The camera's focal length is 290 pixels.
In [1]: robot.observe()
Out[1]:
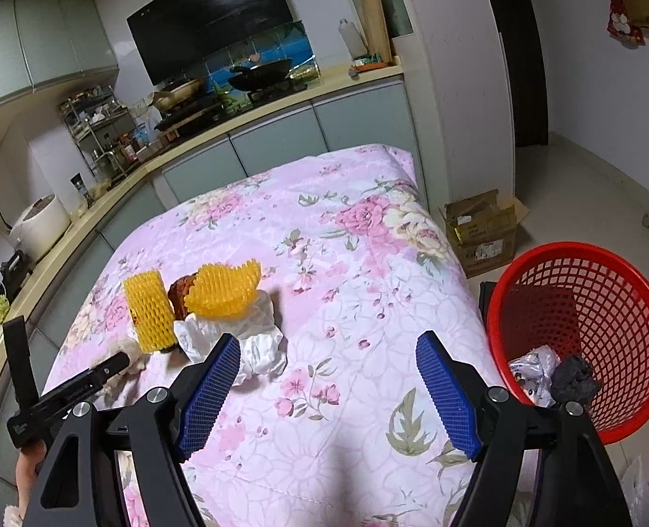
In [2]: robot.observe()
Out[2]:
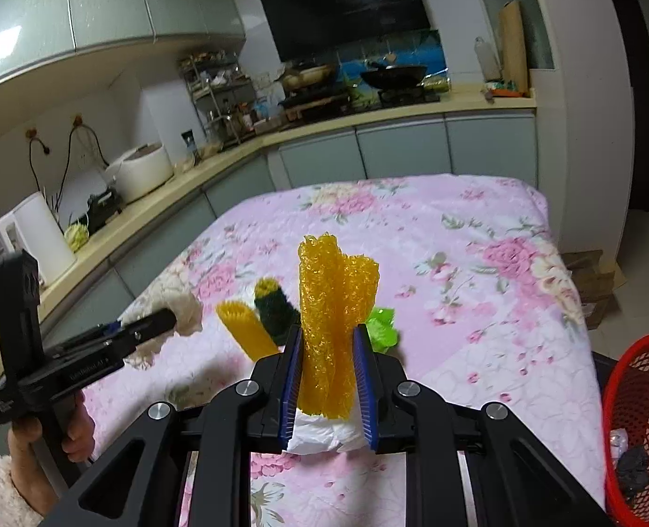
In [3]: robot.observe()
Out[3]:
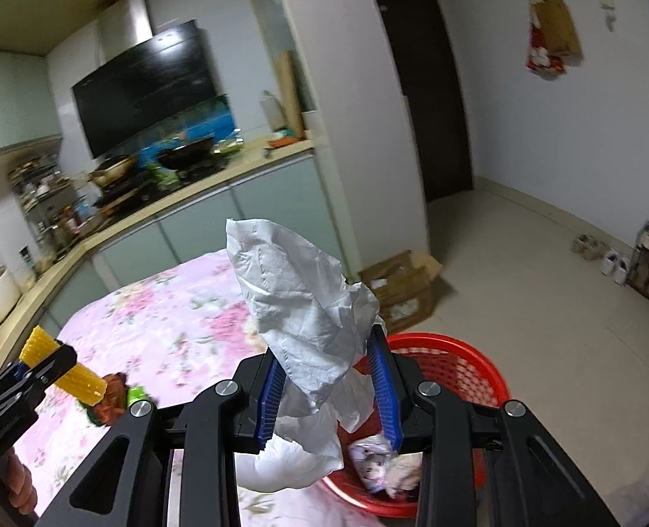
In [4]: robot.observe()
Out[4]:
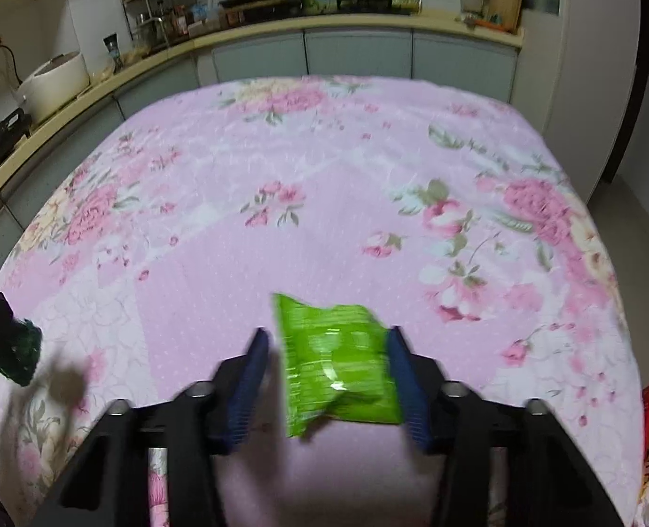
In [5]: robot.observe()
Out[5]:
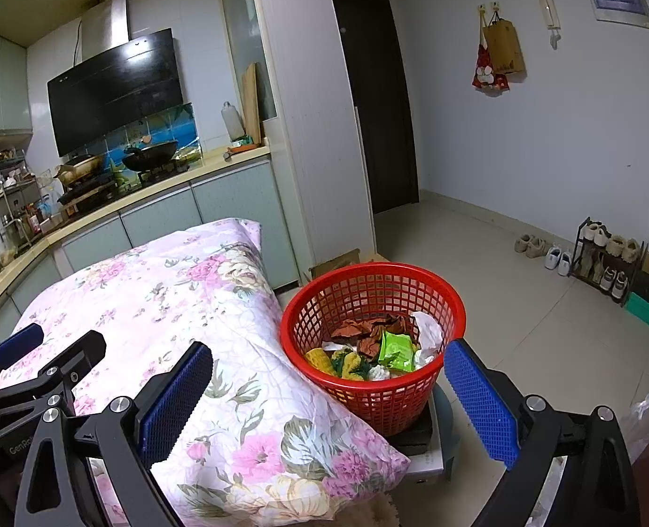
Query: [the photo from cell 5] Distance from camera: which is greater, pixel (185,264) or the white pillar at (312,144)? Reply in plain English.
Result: The farther one is the white pillar at (312,144).
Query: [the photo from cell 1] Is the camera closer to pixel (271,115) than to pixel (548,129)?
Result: yes
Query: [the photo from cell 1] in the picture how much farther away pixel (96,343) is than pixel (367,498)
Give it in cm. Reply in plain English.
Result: By about 21.2 cm.
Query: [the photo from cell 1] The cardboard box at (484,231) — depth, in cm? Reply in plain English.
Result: 92.4 cm, roughly.
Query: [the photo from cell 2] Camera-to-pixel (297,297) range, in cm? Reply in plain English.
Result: Its depth is about 34.2 cm.
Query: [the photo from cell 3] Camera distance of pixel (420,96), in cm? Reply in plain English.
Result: Depth: 173.6 cm.
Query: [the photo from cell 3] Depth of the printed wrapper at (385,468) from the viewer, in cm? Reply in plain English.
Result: It's about 27.2 cm away.
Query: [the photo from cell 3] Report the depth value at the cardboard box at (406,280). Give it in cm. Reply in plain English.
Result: I'd say 108.4 cm.
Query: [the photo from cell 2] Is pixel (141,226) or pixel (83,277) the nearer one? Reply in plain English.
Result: Pixel (83,277), I think.
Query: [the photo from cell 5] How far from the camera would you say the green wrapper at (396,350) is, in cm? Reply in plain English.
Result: I'd say 32.2 cm.
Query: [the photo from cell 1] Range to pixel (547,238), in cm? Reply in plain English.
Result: I'd estimate 103.3 cm.
